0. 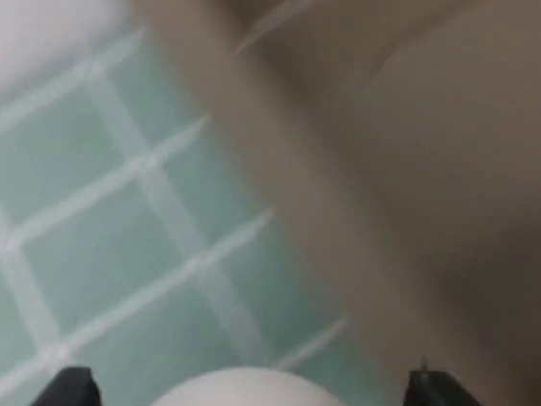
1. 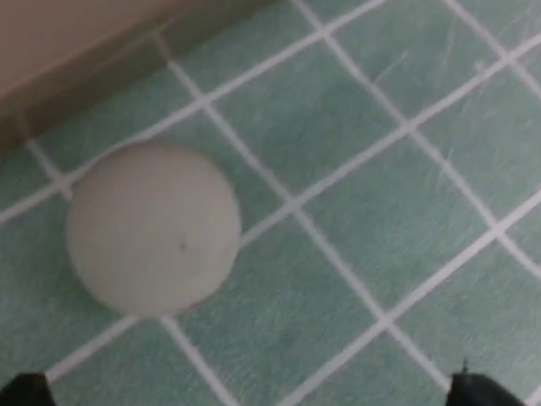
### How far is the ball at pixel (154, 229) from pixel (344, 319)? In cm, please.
about 6.6 cm

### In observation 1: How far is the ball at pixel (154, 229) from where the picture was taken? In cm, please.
about 17.9 cm

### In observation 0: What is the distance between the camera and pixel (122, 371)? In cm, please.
about 22.4 cm

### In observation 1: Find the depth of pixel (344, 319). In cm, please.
about 22.3 cm

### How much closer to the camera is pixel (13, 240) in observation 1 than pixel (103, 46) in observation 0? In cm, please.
6.4 cm

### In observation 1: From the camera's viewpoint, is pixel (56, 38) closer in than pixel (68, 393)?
yes

